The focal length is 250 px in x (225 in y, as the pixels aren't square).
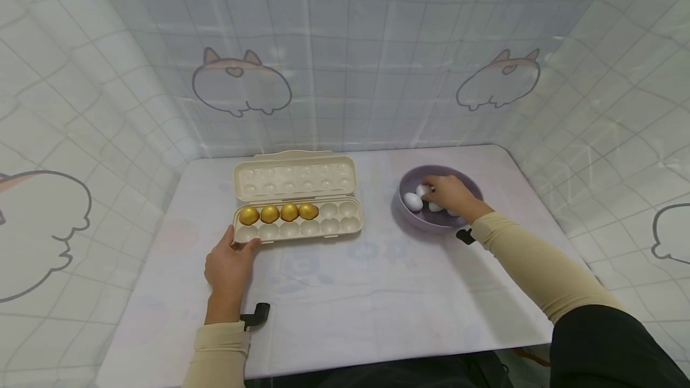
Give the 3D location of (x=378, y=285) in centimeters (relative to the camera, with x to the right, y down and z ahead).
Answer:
(5.3, 21.8, 54.1)

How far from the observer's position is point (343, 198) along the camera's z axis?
626 mm

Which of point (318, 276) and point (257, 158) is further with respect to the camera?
point (257, 158)

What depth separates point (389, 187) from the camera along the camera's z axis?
0.720m

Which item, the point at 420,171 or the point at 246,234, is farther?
the point at 420,171

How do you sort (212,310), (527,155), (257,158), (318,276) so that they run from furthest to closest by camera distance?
(527,155) > (257,158) > (318,276) > (212,310)

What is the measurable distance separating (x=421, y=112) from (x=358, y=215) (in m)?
0.350

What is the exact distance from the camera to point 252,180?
0.634 m

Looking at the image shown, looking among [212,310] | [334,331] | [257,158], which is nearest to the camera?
[212,310]

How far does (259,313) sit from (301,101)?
523 millimetres

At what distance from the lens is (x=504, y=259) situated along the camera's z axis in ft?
1.385

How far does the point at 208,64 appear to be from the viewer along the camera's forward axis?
508 mm

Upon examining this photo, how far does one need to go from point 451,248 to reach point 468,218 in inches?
4.52

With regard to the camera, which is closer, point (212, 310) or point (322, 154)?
point (212, 310)

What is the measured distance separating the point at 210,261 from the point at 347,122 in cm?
48.7

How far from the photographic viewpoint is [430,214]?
0.646 m

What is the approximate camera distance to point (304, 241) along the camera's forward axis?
60.2 centimetres

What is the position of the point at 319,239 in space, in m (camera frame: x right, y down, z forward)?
(-0.085, 0.120, 0.605)

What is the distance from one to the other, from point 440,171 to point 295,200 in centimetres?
38.0

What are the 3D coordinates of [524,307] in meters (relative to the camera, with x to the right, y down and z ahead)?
(0.353, 0.261, 0.520)

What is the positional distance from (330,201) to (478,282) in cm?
39.0

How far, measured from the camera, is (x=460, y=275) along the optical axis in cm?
55.7

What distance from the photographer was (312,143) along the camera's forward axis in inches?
29.48
